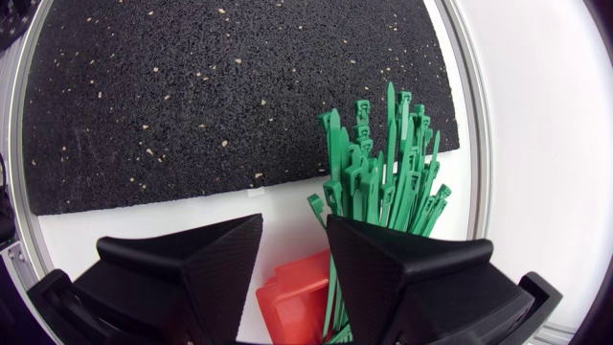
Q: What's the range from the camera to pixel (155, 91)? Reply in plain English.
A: 14.5 centimeters from the camera.
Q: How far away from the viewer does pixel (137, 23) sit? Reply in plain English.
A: Pixel (137, 23) sits about 13.1 centimeters away.
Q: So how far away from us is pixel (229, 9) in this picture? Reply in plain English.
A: It's 16.1 centimeters away.
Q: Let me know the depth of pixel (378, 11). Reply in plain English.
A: The depth is 21.9 centimeters.
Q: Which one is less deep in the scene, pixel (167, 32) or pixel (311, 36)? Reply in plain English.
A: It looks like pixel (167, 32) is nearer.
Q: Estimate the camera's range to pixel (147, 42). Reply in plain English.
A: About 13.7 centimeters.
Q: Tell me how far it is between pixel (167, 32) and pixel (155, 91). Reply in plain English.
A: About 5.8 centimeters.
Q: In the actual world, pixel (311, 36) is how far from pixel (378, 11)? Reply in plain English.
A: I'd say 11.9 centimeters.
